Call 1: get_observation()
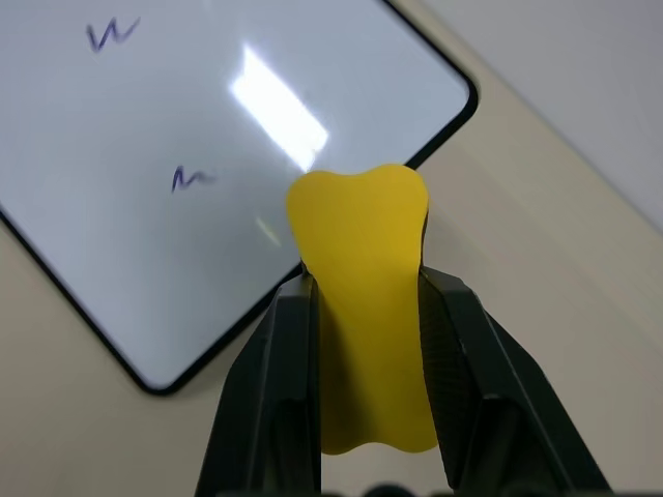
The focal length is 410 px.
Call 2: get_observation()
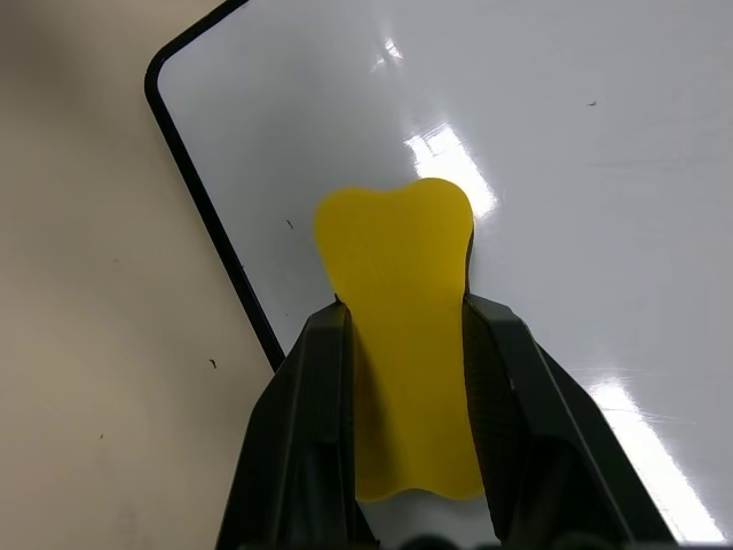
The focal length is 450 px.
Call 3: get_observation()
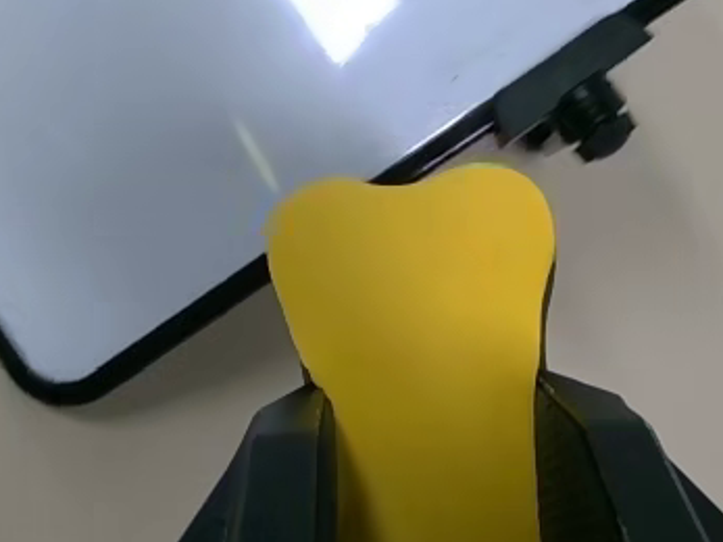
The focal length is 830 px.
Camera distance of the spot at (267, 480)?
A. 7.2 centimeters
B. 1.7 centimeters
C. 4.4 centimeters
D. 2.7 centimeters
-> A
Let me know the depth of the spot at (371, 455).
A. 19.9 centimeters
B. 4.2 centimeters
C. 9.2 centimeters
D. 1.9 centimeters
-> C
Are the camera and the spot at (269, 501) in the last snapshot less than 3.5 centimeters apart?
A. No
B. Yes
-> A
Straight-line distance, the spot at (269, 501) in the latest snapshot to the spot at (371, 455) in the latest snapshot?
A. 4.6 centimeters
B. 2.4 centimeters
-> B
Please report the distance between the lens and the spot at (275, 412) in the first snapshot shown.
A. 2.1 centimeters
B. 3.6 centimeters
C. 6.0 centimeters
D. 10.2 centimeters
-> C
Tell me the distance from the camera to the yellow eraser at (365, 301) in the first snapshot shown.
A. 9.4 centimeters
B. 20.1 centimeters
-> A
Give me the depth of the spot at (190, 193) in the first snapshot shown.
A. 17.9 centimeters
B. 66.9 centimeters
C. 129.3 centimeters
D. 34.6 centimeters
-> A
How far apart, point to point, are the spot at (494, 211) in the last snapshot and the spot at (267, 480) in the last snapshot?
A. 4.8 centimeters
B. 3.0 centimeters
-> A
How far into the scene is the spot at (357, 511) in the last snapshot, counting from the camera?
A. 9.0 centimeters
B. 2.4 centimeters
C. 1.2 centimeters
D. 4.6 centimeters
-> A
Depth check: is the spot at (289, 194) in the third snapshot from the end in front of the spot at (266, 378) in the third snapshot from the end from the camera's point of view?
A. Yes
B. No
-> B
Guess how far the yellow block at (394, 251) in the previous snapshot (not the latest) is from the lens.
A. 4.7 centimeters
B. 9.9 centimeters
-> B
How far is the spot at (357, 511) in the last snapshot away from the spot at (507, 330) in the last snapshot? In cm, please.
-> 2.7 centimeters
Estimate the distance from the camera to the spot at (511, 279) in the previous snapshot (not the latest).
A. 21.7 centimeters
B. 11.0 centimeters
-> B
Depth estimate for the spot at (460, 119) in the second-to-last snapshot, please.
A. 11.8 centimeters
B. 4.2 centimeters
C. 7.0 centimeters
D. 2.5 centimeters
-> A
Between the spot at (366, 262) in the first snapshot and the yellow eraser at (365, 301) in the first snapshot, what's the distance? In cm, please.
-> 0.9 centimeters
